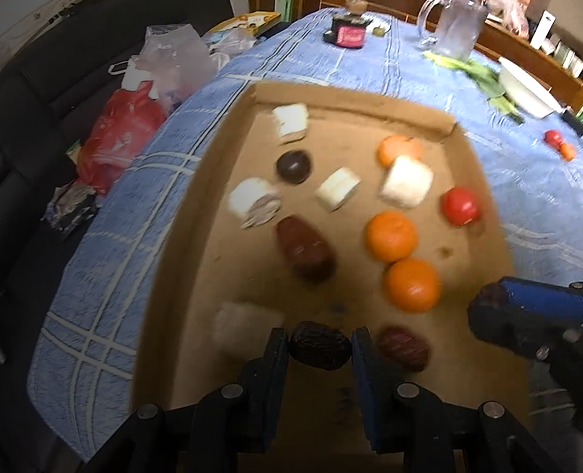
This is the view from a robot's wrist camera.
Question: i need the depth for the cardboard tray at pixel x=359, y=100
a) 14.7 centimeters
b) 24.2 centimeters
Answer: b) 24.2 centimeters

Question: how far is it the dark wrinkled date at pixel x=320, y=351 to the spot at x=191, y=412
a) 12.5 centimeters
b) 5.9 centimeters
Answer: b) 5.9 centimeters

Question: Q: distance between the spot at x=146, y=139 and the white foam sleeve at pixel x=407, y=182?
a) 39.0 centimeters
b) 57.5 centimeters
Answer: b) 57.5 centimeters

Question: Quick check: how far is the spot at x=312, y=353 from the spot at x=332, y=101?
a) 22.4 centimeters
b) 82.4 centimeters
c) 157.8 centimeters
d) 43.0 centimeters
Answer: a) 22.4 centimeters

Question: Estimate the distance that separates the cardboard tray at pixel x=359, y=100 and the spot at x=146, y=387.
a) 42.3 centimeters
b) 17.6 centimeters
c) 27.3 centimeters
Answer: c) 27.3 centimeters

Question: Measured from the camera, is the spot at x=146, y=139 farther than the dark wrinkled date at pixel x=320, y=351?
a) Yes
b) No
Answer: a) Yes

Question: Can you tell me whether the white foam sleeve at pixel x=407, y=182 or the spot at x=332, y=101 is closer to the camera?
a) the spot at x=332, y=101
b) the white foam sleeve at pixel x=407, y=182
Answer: b) the white foam sleeve at pixel x=407, y=182

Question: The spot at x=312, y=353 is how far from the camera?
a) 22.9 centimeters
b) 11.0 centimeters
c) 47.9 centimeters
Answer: b) 11.0 centimeters

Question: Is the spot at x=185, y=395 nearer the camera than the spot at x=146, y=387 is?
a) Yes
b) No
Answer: b) No

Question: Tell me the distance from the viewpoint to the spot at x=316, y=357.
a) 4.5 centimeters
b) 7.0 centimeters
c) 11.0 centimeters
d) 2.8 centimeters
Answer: c) 11.0 centimeters

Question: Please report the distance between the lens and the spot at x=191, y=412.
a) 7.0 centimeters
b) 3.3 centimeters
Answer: a) 7.0 centimeters

